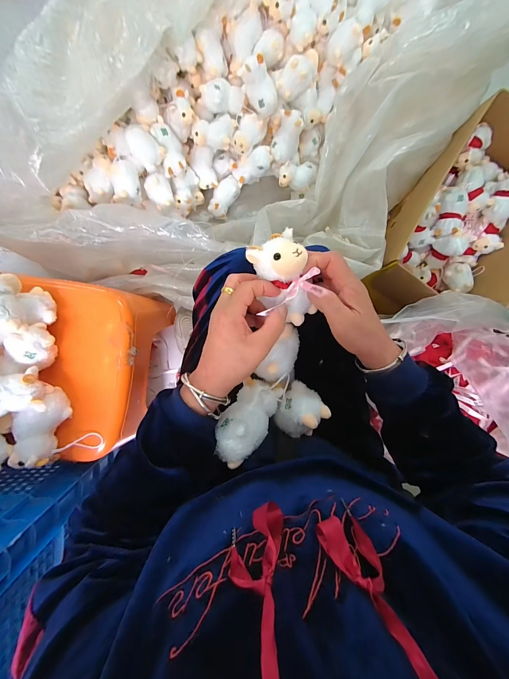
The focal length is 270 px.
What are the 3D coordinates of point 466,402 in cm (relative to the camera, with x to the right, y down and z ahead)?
(44.8, 13.3, 57.2)

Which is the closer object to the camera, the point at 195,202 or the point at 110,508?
the point at 110,508

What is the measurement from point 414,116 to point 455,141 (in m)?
0.132

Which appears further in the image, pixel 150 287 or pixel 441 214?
pixel 441 214

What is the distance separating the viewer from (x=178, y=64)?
62.2 cm

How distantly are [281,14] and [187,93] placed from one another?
0.938 feet

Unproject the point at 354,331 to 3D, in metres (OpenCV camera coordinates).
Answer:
(0.107, -0.008, 0.290)

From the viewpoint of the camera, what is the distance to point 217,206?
2.607 feet

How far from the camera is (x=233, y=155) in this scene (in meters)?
0.785

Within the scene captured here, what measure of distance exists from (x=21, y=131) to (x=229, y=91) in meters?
0.469

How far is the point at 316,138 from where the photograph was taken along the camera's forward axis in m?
0.789

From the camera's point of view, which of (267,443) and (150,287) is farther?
(150,287)

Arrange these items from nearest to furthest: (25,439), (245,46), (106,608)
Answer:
(106,608) → (25,439) → (245,46)

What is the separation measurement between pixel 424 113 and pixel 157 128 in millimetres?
711

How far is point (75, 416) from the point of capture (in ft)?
1.628

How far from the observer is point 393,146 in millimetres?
594

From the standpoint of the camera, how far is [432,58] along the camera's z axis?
0.598m

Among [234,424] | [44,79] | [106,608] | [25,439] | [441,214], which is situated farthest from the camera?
[441,214]

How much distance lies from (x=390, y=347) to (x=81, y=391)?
1.731ft

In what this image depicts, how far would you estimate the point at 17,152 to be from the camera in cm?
53.0

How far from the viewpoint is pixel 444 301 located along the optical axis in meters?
0.595

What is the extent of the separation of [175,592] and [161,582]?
0.062 feet

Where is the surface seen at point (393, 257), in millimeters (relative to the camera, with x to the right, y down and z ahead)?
(323, -192, 632)
